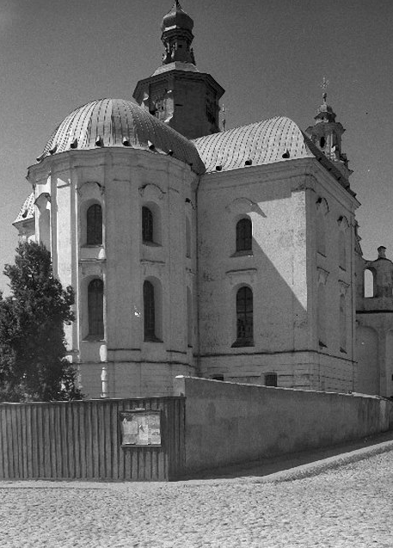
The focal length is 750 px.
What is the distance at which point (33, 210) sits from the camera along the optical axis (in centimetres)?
3291

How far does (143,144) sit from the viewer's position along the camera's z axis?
98.5 ft

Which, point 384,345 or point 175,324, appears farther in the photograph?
point 384,345

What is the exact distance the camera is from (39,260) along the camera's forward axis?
25.3 meters

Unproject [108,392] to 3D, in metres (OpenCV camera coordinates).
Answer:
(-3.20, 4.33, 27.49)

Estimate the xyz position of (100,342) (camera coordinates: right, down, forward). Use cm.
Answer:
(-355, 254, 2775)

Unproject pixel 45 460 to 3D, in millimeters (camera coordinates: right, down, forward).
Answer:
(-3262, 4021, 16221)

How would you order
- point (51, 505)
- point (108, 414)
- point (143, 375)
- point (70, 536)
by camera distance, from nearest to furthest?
point (70, 536) < point (51, 505) < point (108, 414) < point (143, 375)

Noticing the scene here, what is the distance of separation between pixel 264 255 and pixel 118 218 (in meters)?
6.96

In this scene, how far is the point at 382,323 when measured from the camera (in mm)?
47925

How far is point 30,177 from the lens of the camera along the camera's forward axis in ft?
99.0

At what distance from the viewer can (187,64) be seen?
42.4 m

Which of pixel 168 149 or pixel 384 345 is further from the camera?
pixel 384 345

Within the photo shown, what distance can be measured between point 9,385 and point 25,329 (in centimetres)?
194

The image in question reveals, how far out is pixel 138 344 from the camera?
2822 cm

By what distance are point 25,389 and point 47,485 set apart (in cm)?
836

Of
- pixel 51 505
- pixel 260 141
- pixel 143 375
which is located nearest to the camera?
pixel 51 505

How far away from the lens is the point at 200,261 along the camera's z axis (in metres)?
33.4

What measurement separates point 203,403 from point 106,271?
40.6 feet

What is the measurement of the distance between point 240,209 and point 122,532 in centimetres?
2479

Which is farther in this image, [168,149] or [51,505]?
[168,149]

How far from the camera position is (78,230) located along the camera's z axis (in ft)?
94.5

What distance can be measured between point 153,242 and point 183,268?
1761mm
